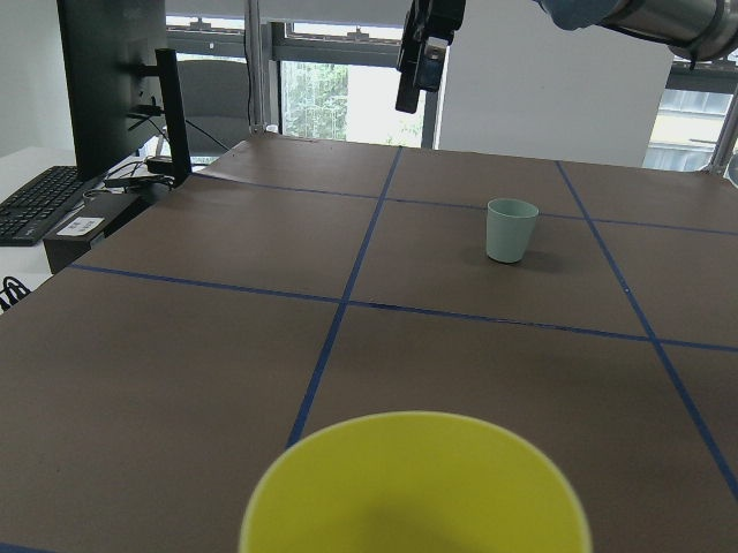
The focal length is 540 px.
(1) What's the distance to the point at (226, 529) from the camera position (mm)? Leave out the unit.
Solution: 414
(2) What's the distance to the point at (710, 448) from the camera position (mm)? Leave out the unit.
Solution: 520
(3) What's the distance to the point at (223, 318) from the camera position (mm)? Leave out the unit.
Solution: 665
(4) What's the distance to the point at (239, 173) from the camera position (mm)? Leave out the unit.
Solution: 1132
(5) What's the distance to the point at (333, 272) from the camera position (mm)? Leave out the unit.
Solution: 784
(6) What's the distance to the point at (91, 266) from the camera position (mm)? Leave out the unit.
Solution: 759
